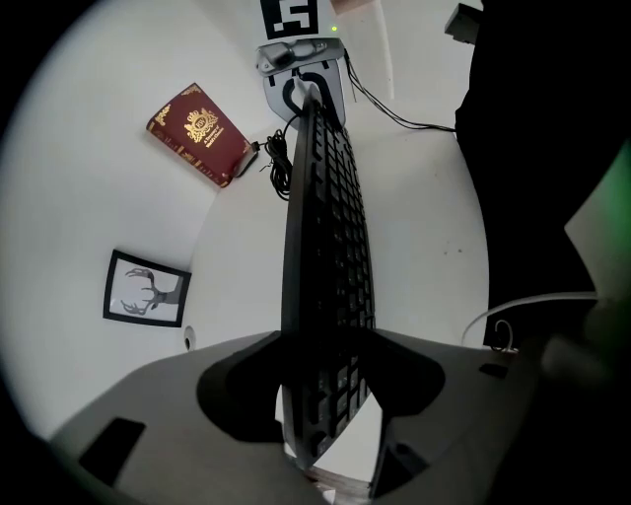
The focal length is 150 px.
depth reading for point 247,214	29.3 cm
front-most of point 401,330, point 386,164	point 401,330
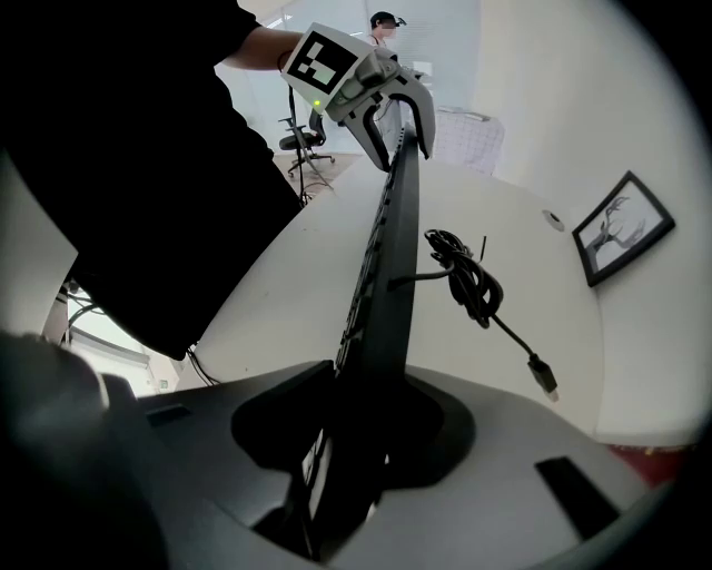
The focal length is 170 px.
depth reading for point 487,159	104.8 cm
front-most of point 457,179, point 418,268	point 418,268
